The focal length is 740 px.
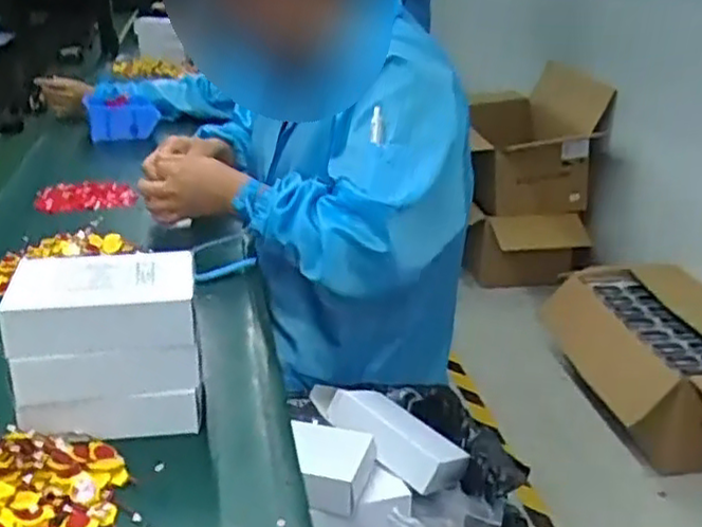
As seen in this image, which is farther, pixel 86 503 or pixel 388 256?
pixel 388 256

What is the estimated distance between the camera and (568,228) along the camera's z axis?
2.327 m

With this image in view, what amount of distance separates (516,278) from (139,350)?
2057 mm

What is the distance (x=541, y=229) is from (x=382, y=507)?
69.32 inches

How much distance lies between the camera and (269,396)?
26.19 inches

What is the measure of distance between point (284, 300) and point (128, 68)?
162.4 centimetres

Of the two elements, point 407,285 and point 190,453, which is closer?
point 190,453

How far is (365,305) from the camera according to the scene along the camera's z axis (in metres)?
1.007

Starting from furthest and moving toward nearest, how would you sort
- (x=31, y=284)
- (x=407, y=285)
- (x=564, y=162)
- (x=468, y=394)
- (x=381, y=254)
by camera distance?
(x=564, y=162), (x=468, y=394), (x=407, y=285), (x=381, y=254), (x=31, y=284)

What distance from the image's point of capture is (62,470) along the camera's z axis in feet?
1.784

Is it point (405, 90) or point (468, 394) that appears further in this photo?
point (468, 394)

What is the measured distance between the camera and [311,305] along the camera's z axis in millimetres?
1074

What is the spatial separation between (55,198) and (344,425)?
24.77 inches

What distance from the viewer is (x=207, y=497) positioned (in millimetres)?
551

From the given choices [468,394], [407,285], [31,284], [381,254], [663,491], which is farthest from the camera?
[468,394]

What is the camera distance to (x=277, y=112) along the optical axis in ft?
4.795

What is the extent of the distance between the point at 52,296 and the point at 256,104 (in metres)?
0.983

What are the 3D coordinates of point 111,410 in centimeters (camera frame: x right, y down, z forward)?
(-18.8, 11.5, 58.9)

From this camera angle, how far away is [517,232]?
2356 millimetres

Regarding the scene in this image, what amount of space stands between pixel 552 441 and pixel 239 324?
1.192 m

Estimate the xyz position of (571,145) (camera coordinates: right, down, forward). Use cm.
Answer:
(67.9, -36.3, 227.9)

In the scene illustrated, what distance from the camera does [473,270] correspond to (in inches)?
96.34

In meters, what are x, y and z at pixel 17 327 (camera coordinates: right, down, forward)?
(-0.242, 0.047, 0.547)
